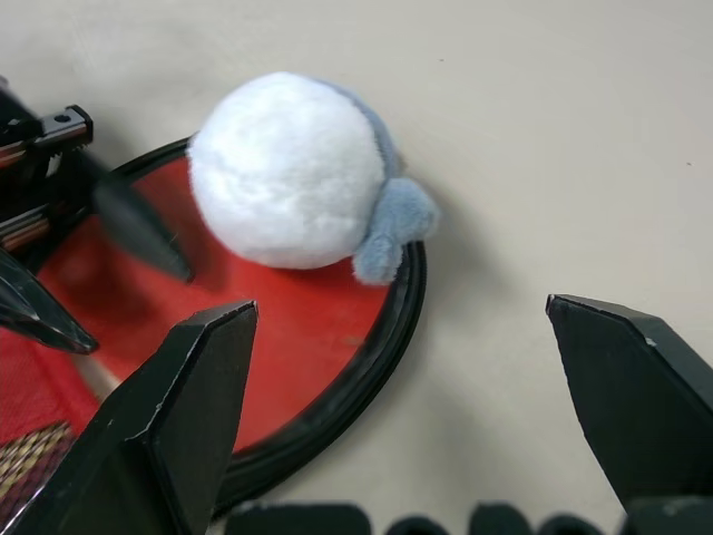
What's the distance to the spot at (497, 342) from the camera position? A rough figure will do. around 7 inches
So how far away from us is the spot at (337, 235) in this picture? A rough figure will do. around 6 inches
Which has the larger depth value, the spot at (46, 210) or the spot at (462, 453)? the spot at (46, 210)
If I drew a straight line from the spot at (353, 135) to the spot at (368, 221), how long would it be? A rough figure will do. around 1 inch
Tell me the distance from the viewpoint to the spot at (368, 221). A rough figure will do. around 6 inches
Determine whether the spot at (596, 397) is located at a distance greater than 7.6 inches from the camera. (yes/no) no
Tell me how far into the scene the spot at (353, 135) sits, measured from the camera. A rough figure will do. around 6 inches
